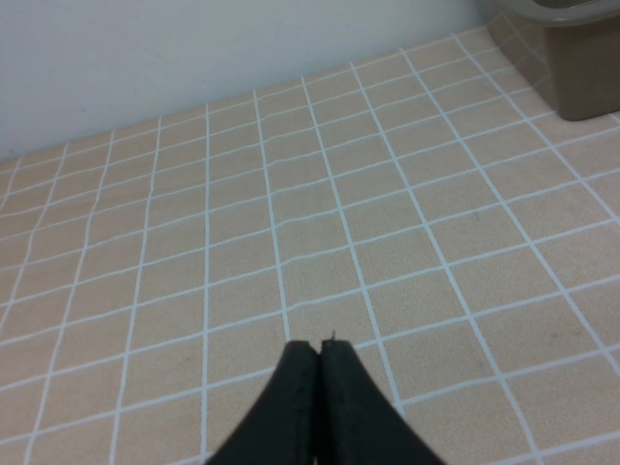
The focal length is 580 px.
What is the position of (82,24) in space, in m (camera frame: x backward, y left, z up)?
(-0.518, 0.200, 0.183)

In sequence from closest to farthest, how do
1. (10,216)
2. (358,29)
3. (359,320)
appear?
(359,320), (10,216), (358,29)

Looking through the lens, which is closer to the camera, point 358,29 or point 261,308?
point 261,308

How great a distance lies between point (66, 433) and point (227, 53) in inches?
14.54

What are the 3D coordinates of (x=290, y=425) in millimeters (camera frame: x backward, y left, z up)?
(-83, 3, -28)

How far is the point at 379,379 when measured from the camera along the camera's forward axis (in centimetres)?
28.4

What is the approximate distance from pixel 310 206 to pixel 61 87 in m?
0.301

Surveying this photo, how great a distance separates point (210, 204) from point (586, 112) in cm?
26.9

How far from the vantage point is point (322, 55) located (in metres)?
0.563

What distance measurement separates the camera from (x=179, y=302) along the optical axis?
363 mm

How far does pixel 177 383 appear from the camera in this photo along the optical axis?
315mm

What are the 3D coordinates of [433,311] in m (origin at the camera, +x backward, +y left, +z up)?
(-0.308, -0.065, -0.042)

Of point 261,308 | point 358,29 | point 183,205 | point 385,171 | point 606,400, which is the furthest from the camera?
point 358,29

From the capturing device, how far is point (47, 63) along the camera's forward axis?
53.6cm

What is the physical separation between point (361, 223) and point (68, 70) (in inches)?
13.26

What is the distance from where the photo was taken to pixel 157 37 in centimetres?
53.3

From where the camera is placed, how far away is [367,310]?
0.320 metres

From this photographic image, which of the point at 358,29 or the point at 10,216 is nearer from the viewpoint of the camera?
the point at 10,216

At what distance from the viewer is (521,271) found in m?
0.313

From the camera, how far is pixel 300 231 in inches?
15.22

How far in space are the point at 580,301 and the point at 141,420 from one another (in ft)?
0.755

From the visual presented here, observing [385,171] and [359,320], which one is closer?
[359,320]

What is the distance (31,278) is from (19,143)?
0.217 meters
